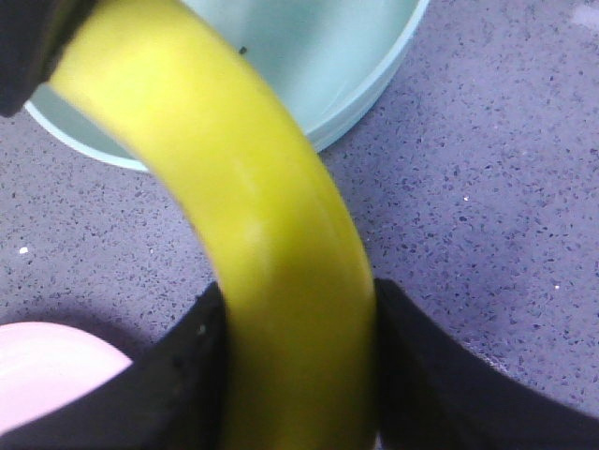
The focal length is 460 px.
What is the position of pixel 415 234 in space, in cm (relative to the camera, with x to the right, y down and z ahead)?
(6.0, 1.5, 24.0)

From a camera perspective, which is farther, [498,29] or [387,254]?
[498,29]

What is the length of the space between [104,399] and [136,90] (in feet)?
0.19

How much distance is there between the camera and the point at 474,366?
75mm

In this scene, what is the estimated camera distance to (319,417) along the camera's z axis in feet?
0.29

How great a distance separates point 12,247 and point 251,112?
0.25m

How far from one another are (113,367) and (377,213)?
0.15m

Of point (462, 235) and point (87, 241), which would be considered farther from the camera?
point (87, 241)

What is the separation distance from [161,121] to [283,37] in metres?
0.20

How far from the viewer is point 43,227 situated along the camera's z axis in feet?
0.92

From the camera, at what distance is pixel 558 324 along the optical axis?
219mm

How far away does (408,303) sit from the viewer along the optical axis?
99 mm

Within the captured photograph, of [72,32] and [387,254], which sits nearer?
[72,32]

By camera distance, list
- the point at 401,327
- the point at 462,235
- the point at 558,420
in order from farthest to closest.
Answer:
the point at 462,235 → the point at 401,327 → the point at 558,420

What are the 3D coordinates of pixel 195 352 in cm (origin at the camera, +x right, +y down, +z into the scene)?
(-1.8, 2.6, 8.1)

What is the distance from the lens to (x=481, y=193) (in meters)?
0.24

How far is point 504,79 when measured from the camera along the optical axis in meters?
0.25

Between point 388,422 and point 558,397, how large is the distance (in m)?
0.20

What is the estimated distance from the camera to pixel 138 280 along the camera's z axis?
261 millimetres

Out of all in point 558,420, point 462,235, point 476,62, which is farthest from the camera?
point 476,62

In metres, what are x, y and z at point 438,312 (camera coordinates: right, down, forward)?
(0.068, 0.052, 0.229)

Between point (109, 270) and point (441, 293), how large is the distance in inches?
7.21

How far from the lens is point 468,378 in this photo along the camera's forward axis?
0.07m
